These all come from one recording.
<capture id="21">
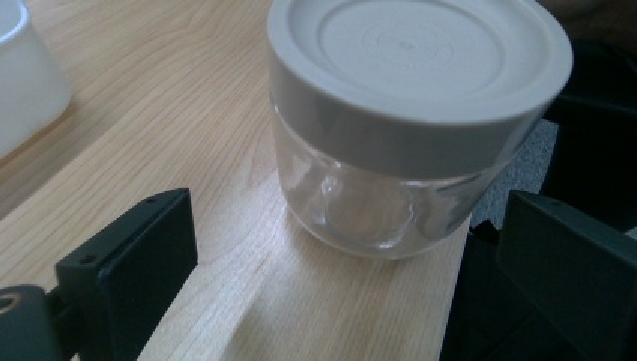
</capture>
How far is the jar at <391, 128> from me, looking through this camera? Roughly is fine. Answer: Looking through the camera, the jar at <391, 128> is about 68 millimeters away.
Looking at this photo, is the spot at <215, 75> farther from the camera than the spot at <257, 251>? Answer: Yes.
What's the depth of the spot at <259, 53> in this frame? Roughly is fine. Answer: From the lens, the spot at <259, 53> is about 226 millimeters away.
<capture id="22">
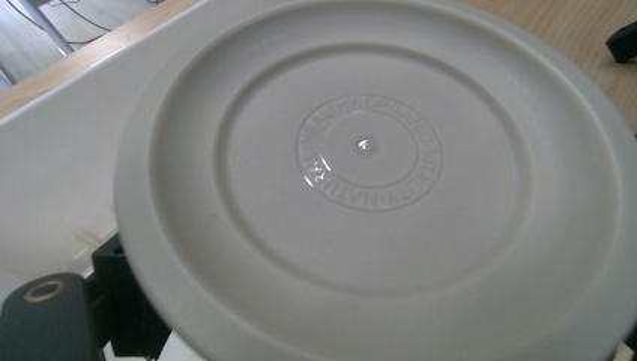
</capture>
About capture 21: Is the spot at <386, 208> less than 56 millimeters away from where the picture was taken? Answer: No.
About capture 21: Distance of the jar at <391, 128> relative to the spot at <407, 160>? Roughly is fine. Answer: The spot at <407, 160> and the jar at <391, 128> sit about 10 millimeters from each other.
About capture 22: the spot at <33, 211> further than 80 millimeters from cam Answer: Yes.
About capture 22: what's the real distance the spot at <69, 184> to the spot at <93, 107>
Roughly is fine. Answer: The distance of the spot at <69, 184> from the spot at <93, 107> is about 46 millimeters.
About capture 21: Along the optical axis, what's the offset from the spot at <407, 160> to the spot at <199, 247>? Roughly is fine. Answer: The additional distance from the camera to the spot at <199, 247>, beyond the spot at <407, 160>, is 67 millimeters.
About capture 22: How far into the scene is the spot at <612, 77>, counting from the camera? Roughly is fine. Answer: The camera is separated from the spot at <612, 77> by 241 millimeters.
